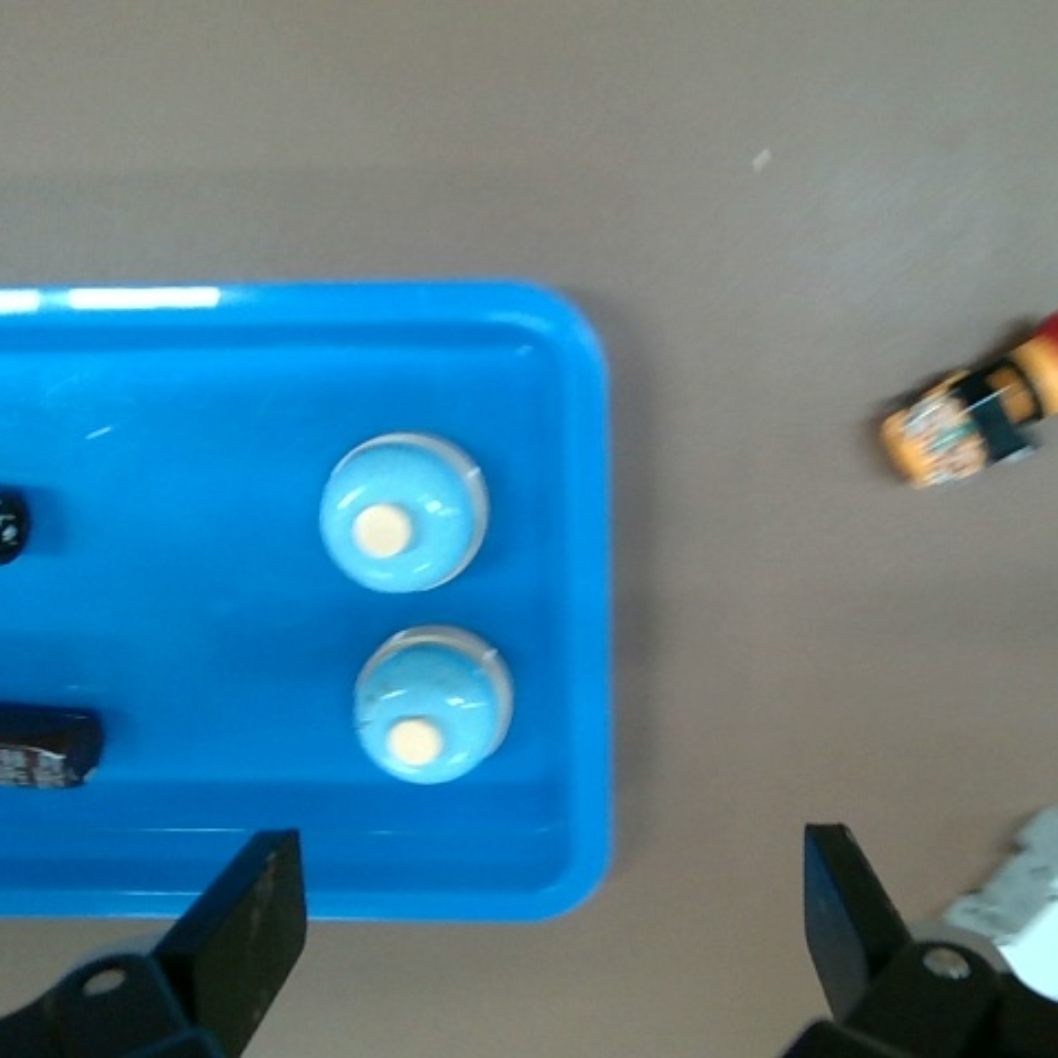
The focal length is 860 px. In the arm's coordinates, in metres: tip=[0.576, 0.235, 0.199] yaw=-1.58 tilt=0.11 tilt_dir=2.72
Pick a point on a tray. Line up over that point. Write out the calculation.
Tray: at (170, 428)
Going straight down, the gripper lands at: (595, 593)
Offset right in the image: about -0.173 m
Offset up in the image: about 0.062 m
Image right, in the arm's axes = (cos(yaw), sin(yaw)) = (cos(-1.58), sin(-1.58)) = (-0.009, -1.000)
Image up, in the arm's axes = (-sin(yaw), cos(yaw)) = (1.000, -0.009)
Move = offset right * image right + offset up * image up = -0.173 * (-0.009, -1.000) + 0.062 * (1.000, -0.009) = (0.064, 0.172) m
Goal = tip + move = (0.576, 0.235) + (0.064, 0.172) = (0.640, 0.407) m
Distance to move = sqrt(0.064^2 + 0.172^2) = 0.184 m
Lined up to begin with (within 0.02 m)? 0.184 >= 0.02, so no
